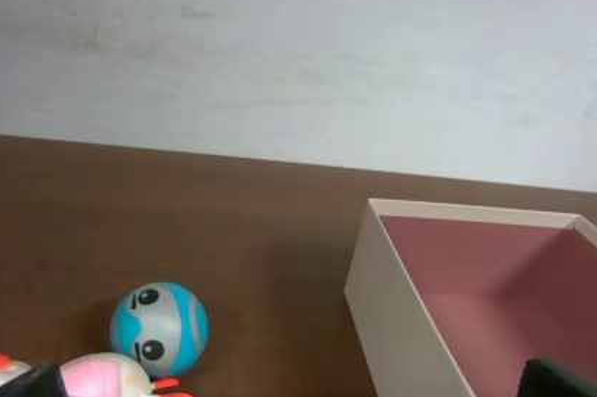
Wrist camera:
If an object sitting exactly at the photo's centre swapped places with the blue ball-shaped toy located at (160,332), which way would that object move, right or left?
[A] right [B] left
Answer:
[B] left
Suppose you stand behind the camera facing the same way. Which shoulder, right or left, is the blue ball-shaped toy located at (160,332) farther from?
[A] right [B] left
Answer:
[A] right
